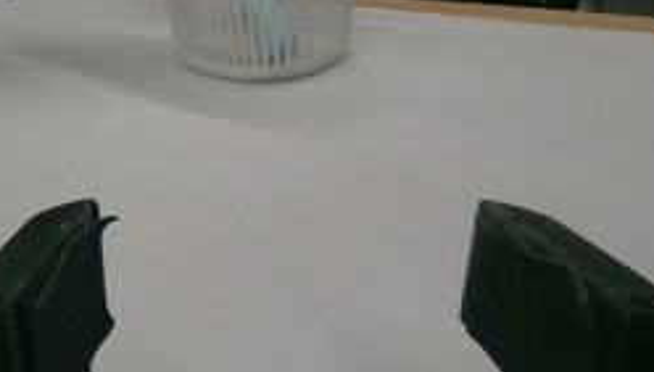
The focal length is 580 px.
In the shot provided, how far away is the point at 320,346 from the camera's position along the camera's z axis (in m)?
0.187

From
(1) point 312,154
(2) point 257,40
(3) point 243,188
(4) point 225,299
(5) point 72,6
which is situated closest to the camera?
(4) point 225,299

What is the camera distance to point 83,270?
8.4 centimetres

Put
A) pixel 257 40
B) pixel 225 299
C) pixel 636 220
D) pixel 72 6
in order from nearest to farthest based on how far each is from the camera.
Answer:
1. pixel 225 299
2. pixel 636 220
3. pixel 257 40
4. pixel 72 6

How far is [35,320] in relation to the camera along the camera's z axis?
0.067 m

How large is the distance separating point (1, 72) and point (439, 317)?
1.249ft

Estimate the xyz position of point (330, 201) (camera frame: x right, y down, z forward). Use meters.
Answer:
(0.001, 0.007, 0.256)

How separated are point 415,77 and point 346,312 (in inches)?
7.97

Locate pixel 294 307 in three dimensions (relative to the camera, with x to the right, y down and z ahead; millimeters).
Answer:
(-12, 43, 203)

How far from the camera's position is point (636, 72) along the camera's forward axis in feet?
1.171

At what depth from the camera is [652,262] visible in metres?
0.220

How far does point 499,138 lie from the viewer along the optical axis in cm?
29.8

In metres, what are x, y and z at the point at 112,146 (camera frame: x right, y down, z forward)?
(-0.119, -0.022, 0.307)

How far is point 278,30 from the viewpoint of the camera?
1.148ft

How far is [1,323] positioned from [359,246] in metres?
0.176

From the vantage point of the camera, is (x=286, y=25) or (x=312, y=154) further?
(x=286, y=25)

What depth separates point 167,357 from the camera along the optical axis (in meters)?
0.183

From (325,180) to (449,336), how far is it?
0.340 ft

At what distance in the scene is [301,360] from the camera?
0.183 meters

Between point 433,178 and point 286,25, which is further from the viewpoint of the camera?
point 286,25

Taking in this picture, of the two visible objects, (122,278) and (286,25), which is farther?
(286,25)

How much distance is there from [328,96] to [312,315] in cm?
17.9

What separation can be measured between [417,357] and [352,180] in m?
0.105
